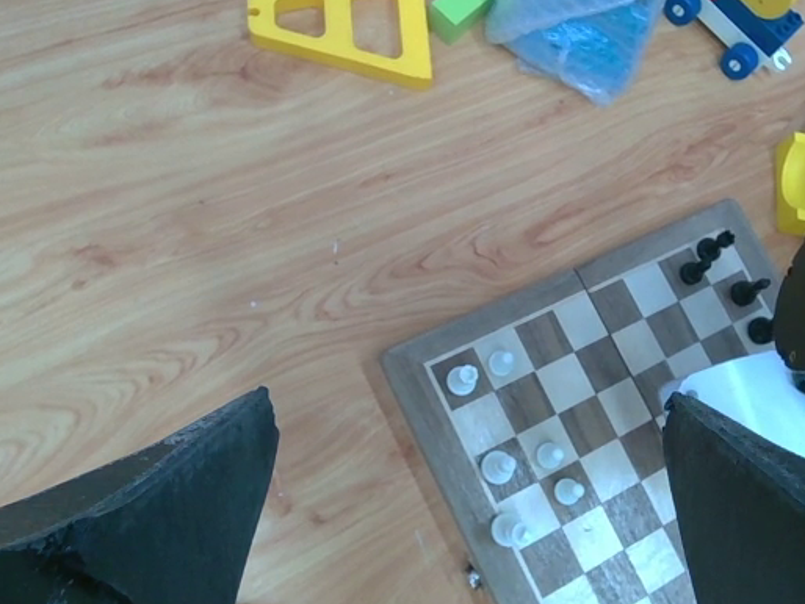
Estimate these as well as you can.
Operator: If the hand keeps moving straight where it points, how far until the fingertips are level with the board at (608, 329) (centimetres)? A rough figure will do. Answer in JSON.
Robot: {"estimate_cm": 20}
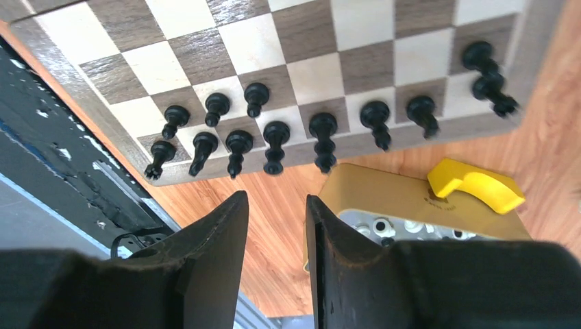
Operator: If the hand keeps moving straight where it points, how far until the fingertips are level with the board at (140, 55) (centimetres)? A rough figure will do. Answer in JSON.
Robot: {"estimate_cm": 8}
